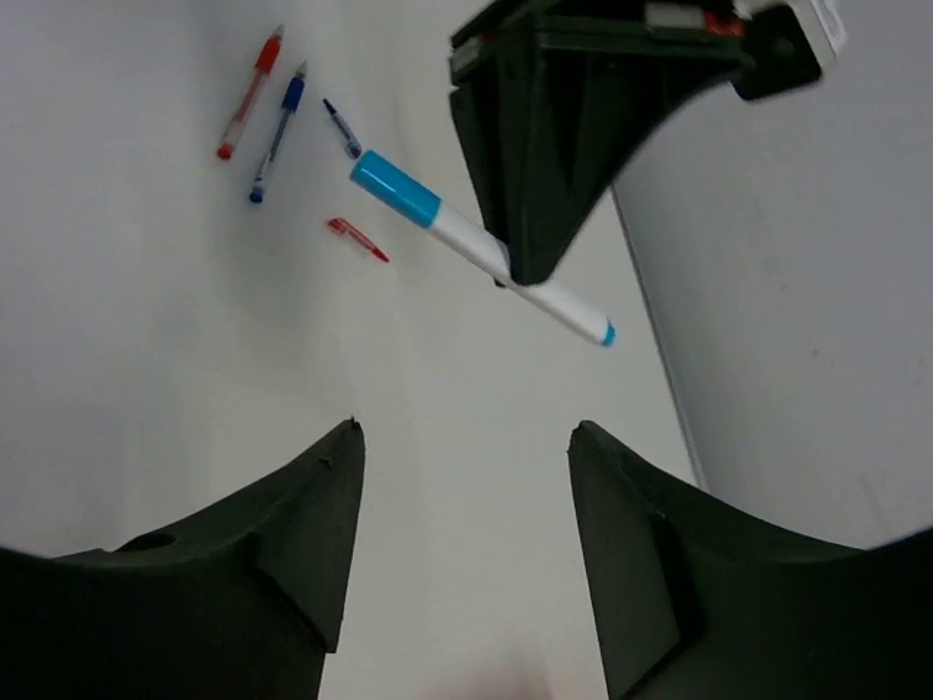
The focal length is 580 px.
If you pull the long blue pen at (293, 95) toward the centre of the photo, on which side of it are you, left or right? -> right
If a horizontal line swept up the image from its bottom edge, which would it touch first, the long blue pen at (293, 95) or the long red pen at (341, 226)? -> the long red pen
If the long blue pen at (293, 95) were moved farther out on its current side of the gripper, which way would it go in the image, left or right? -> left
